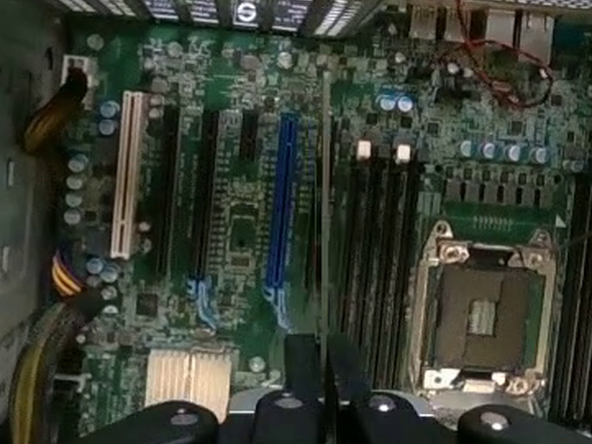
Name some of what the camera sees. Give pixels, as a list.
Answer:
- ram [325,213]

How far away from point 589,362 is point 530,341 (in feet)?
0.121

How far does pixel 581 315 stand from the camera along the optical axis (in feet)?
1.211

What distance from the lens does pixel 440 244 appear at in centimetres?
35.8

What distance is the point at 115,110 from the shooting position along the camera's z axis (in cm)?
33.2

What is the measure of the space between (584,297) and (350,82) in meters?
0.176

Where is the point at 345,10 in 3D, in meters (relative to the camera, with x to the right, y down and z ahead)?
(0.021, -0.089, 0.267)

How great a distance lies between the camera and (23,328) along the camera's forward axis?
1.071 ft

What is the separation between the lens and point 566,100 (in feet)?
1.163

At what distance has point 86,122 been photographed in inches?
13.18

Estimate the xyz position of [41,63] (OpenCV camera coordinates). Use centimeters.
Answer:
(-12.4, -7.8, 30.5)

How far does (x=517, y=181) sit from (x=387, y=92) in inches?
3.41

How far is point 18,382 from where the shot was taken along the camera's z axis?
0.876ft

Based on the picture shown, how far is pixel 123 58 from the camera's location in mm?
333

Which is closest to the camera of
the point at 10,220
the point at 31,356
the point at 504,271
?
the point at 31,356

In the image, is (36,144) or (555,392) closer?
(36,144)

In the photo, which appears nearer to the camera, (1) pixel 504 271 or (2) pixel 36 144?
(2) pixel 36 144

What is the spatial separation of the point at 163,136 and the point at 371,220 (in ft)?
0.393
